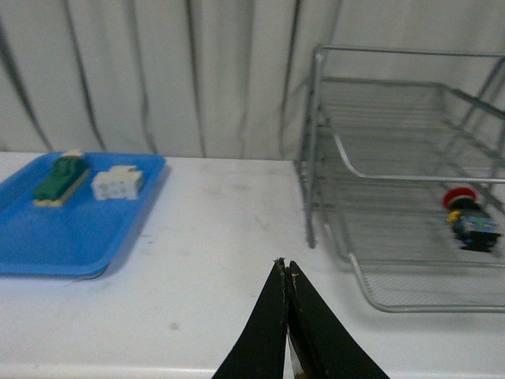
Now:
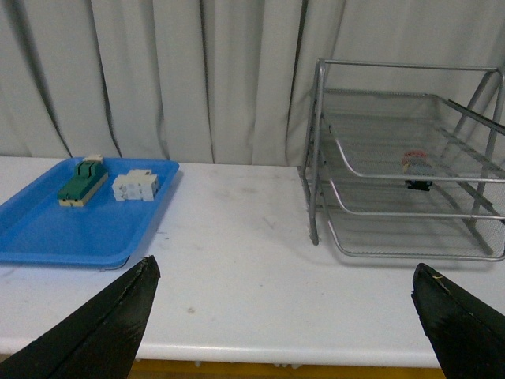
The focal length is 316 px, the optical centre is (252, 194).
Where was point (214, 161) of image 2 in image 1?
[204, 155]
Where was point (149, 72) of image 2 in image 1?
[131, 59]
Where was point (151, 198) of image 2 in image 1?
[134, 197]
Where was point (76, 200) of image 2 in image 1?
[52, 200]
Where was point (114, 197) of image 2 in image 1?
[94, 196]
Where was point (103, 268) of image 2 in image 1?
[79, 278]
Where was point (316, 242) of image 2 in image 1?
[312, 245]
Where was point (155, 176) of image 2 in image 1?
[138, 173]
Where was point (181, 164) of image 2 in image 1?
[169, 158]
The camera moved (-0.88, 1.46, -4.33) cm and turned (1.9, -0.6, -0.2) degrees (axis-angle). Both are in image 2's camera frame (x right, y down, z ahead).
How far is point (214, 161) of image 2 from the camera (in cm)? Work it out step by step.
In image 1: (204, 155)
Lens distortion: small
Corrected for the turn = (204, 155) rotated by (-1.9, 0.6, 0.2) degrees = (208, 165)
Disparity in x = 208 − 214 = -6 px, too small to triangulate
Estimated depth ≈ 74.1 cm
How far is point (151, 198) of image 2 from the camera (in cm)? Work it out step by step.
In image 1: (134, 197)
Lens distortion: small
Corrected for the turn = (134, 197) rotated by (-1.9, 0.6, 0.2) degrees = (138, 207)
Disparity in x = 138 − 151 = -13 px
Pixels from centre = 138 − 252 = -114 px
Depth = (focal length × move right − pixels from centre × move ahead) ÷ disparity = (316 × (-0.88) − (-114) × (-4.33)) ÷ (-13) = (-278.08 − 493.62) ÷ (-13) = -771.7 ÷ (-13) = 59.4 cm
